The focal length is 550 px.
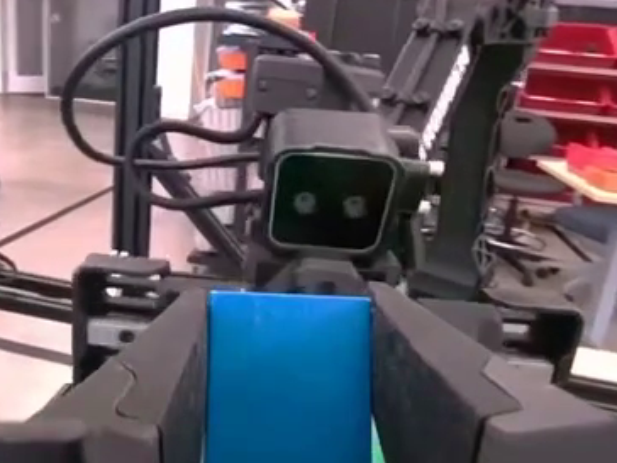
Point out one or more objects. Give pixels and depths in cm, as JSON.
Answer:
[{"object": "block", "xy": [283, 401], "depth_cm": 9.2}]

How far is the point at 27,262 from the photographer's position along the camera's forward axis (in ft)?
9.024

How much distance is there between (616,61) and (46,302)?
359.8cm

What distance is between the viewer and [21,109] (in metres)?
4.877

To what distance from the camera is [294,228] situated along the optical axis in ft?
0.673

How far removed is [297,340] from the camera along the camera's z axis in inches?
3.69

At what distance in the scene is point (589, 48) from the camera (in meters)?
3.440

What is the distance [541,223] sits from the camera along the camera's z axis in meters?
3.536

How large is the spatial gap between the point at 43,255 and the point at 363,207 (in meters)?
3.059

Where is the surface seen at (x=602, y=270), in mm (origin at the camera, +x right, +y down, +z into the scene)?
(1264, 167, 2615)

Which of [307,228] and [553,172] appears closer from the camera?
[307,228]

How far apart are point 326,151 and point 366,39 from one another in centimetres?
344.7

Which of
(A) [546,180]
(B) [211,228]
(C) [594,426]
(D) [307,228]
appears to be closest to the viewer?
(C) [594,426]

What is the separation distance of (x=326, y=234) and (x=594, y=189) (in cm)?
207.6

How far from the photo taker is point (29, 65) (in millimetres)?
4727

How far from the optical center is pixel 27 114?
4898 millimetres

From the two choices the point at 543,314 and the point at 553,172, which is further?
the point at 553,172

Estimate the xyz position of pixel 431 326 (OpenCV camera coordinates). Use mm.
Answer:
(18, 15, 89)
